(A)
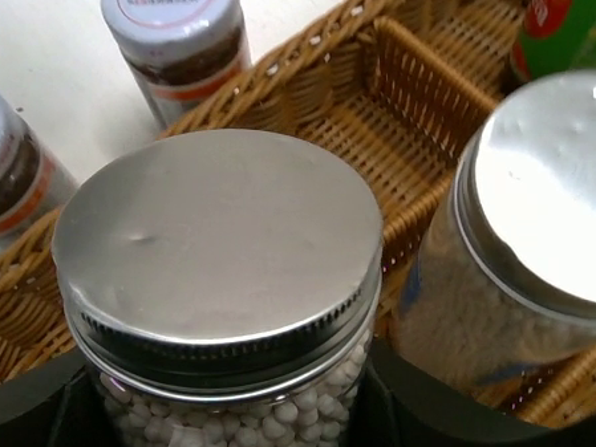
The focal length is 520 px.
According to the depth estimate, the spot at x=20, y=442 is 6.7 cm from the camera.
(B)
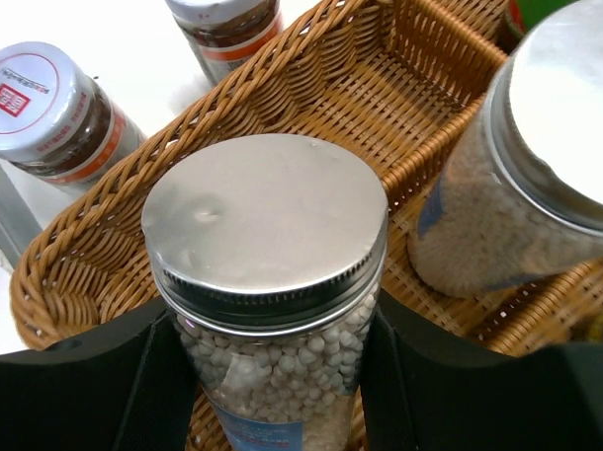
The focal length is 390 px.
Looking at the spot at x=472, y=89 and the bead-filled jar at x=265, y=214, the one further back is the spot at x=472, y=89.
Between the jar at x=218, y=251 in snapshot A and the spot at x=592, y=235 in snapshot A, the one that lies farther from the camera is the spot at x=592, y=235 in snapshot A.
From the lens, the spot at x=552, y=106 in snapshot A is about 12.4 cm away.
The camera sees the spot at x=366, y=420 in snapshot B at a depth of 11.1 cm.
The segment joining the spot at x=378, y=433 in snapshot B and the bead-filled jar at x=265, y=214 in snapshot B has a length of 6.2 cm.
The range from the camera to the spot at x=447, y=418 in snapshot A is 7.5 cm.
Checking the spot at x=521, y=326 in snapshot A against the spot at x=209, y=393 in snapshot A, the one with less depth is the spot at x=209, y=393 in snapshot A.
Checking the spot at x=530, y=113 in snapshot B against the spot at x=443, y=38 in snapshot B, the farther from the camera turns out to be the spot at x=443, y=38 in snapshot B.
